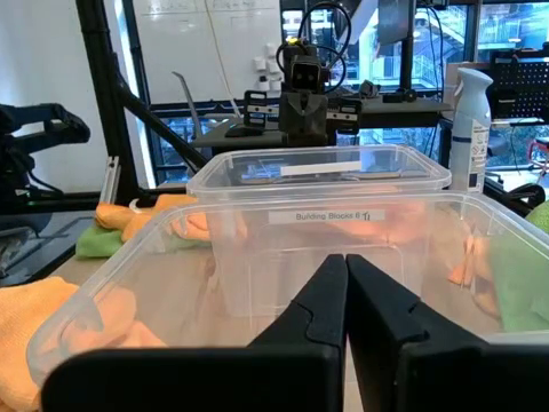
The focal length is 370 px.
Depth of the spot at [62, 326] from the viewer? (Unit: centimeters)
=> 16.5 cm.
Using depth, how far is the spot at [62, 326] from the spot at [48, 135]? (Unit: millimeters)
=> 911 mm.
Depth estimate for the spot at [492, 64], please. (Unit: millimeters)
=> 1954 mm.
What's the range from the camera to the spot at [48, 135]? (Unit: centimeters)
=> 93.2 cm.
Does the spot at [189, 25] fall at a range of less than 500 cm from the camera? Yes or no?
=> Yes.
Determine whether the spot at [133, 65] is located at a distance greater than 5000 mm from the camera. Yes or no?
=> No.
